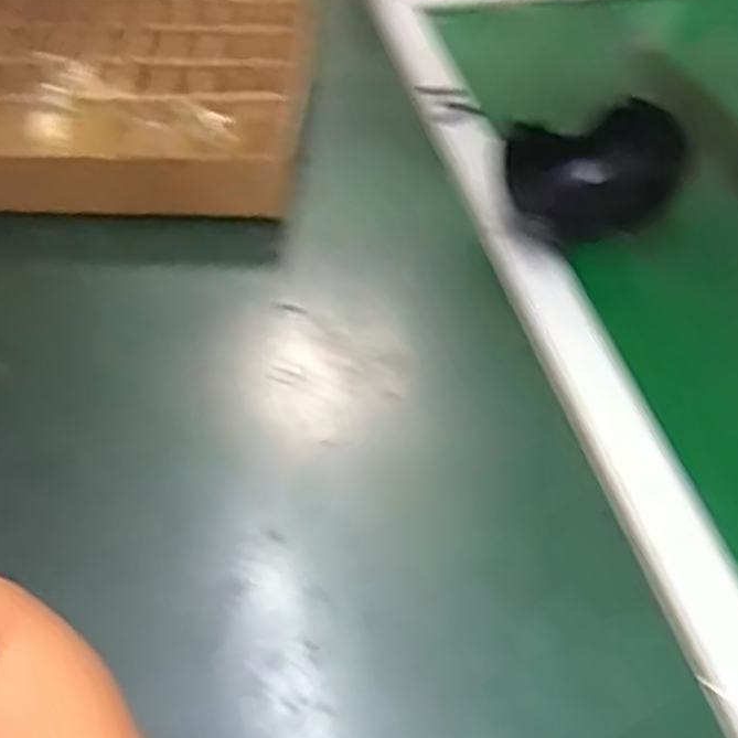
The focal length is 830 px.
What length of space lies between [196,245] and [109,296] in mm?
76

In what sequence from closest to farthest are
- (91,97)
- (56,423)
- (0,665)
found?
(0,665) < (56,423) < (91,97)

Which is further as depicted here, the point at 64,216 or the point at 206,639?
the point at 64,216

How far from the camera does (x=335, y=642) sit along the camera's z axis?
1.372 feet

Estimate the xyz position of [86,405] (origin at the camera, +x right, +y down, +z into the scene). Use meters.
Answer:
(-0.179, 0.023, 0.519)

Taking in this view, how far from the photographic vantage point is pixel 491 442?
50.1 centimetres

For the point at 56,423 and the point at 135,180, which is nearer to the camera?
the point at 56,423

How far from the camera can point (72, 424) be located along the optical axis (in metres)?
0.51

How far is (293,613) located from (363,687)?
51 millimetres

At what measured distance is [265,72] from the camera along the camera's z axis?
65.0cm

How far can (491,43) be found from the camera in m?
0.95

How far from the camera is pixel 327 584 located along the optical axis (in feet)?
1.44

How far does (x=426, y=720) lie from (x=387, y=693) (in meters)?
0.02

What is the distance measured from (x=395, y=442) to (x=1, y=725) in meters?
0.26

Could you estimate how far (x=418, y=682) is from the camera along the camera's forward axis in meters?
0.41

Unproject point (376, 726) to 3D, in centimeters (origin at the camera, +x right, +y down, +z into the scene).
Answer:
(0.4, 17.2, 39.1)

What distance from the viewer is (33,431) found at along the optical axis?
500 millimetres

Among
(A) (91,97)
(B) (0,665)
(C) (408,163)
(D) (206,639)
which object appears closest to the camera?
(B) (0,665)

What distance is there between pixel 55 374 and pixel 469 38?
0.63m

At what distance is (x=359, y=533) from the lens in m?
0.46

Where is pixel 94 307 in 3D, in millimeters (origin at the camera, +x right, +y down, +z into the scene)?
(-191, -42, 573)

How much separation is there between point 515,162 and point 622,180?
0.07 metres

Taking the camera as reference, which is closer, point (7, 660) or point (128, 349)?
point (7, 660)
